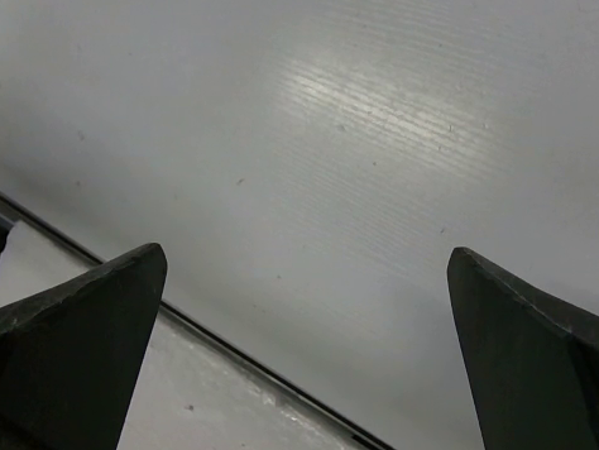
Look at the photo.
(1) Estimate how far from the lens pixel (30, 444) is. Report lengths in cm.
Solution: 8.8
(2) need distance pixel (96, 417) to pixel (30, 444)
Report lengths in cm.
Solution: 2.5
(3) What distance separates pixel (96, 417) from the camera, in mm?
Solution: 112
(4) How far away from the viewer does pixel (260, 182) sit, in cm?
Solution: 34.5
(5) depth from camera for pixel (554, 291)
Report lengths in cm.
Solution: 26.6
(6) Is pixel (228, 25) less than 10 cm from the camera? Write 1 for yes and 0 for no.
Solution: 0
